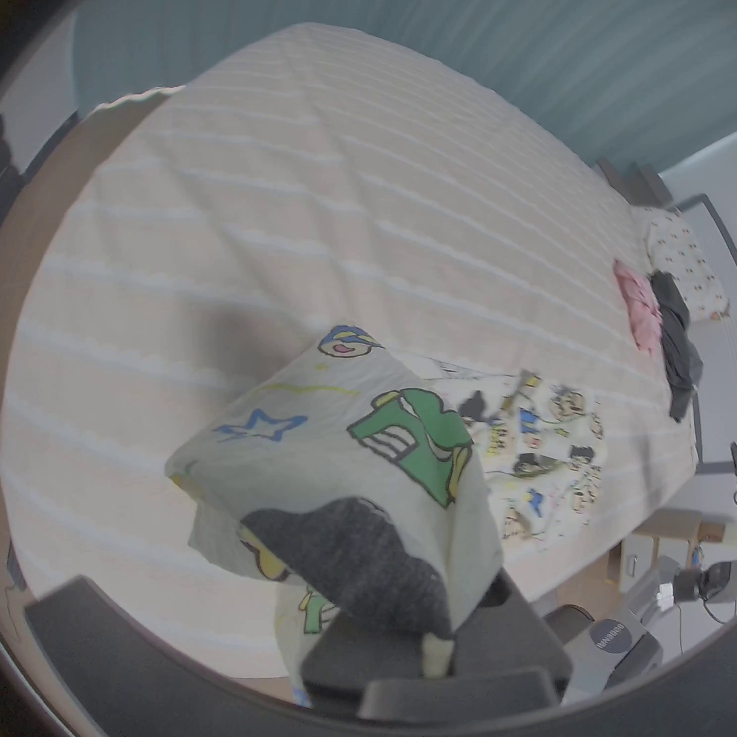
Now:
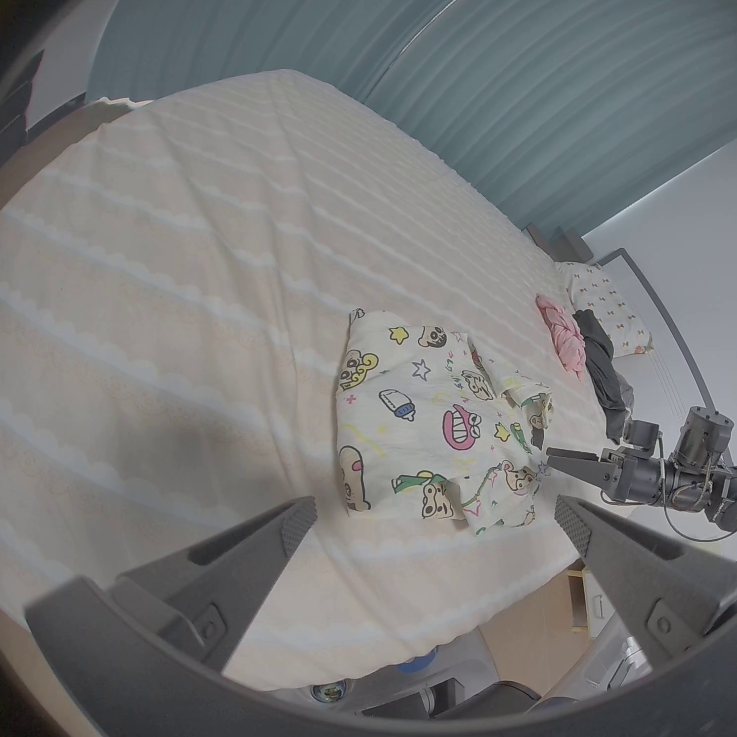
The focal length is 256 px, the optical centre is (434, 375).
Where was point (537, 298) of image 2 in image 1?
[615, 264]
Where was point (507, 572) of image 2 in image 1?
[558, 565]
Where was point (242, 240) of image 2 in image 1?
[314, 303]
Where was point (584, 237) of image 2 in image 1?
[661, 175]
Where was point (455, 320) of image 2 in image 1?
[536, 331]
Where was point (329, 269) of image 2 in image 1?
[410, 310]
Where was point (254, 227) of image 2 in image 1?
[321, 279]
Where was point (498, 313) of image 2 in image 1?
[578, 303]
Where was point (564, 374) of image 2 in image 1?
[637, 357]
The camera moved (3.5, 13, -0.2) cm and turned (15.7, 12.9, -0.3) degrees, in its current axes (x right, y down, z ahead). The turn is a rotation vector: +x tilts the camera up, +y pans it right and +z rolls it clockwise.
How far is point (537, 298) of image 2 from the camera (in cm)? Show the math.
Same point in image 1: (615, 264)
Lens distortion: too large to triangulate
Estimated depth ≈ 82.4 cm
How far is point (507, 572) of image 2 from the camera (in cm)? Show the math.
Same point in image 1: (558, 565)
Lens distortion: too large to triangulate
Estimated depth ≈ 26.1 cm
